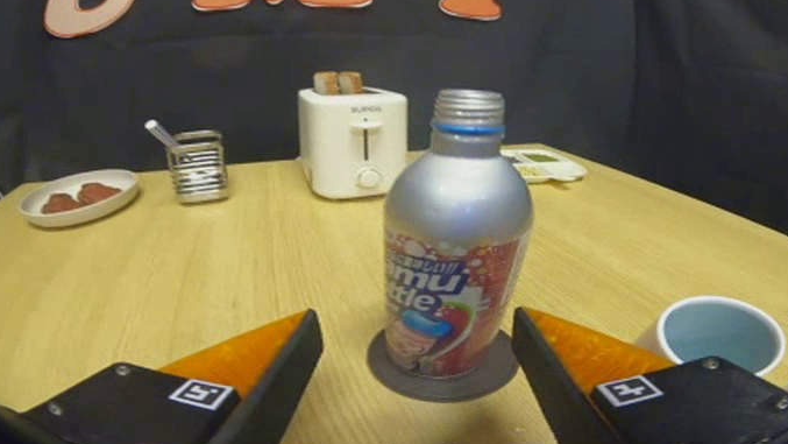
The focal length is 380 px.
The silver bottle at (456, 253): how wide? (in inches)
Approximately 2.3 in
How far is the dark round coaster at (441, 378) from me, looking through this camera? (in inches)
Approximately 7.0 in
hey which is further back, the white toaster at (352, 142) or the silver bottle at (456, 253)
The white toaster
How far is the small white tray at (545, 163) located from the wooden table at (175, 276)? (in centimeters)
Approximately 51.2 cm
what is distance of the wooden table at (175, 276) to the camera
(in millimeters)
Approximately 262 mm
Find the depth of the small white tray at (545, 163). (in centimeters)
Approximately 55.4 cm
